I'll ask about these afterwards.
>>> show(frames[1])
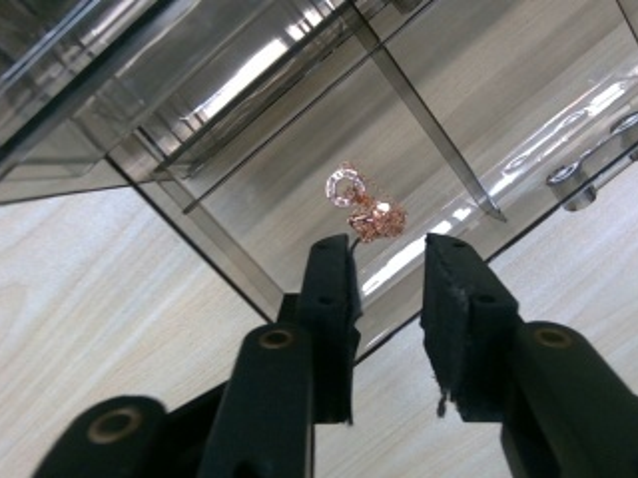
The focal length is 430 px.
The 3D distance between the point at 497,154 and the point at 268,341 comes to 5.3 inches.
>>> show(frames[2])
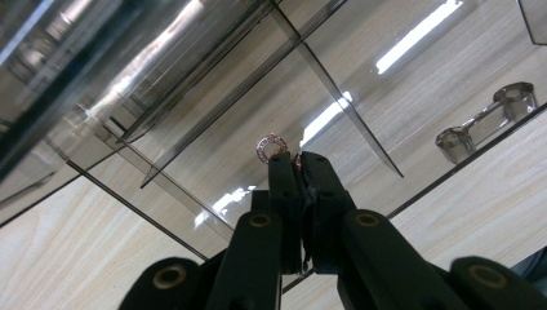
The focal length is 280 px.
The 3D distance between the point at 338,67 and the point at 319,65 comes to 0.4 inches.
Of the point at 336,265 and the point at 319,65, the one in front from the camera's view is the point at 336,265.
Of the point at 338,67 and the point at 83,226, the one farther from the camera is the point at 83,226.
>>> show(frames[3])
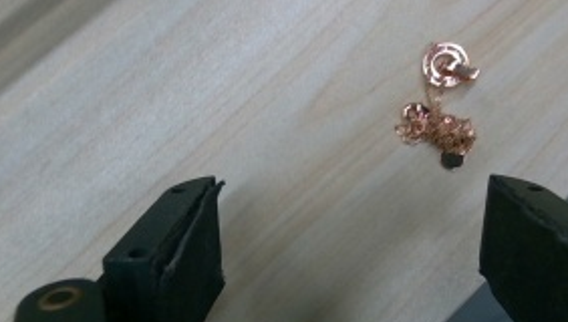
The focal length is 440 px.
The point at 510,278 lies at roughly 3.2 inches from the camera.
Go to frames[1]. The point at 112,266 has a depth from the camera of 7.1 inches.
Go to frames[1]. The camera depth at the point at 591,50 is 6.3 inches.
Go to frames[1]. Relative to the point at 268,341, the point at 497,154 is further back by 3.8 inches.
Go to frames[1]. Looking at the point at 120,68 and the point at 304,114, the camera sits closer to the point at 120,68.
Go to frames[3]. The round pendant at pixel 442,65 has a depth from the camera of 4.7 inches.
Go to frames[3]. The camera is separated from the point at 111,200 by 4.6 inches.
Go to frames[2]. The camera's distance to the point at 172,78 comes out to 5.2 inches.
